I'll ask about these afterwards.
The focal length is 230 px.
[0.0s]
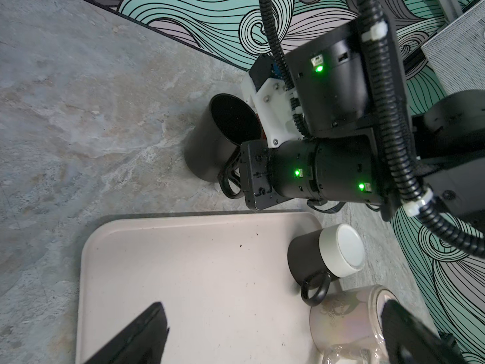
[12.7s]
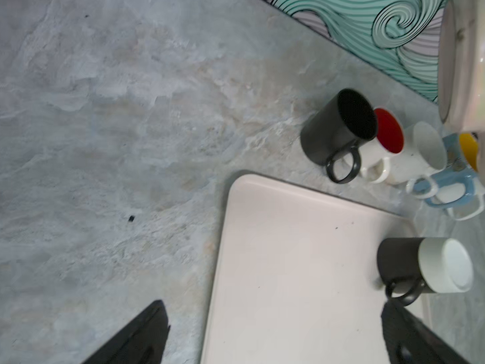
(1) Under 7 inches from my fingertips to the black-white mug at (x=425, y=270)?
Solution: no
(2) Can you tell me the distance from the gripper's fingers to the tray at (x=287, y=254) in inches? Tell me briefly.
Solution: Estimated at 9.1 inches.
